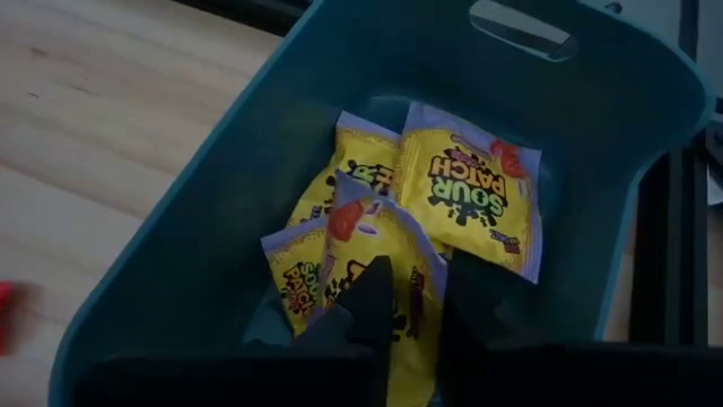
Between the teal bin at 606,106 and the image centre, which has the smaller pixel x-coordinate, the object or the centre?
The centre.
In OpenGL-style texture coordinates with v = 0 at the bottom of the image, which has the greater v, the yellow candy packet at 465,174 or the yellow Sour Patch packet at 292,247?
The yellow candy packet.
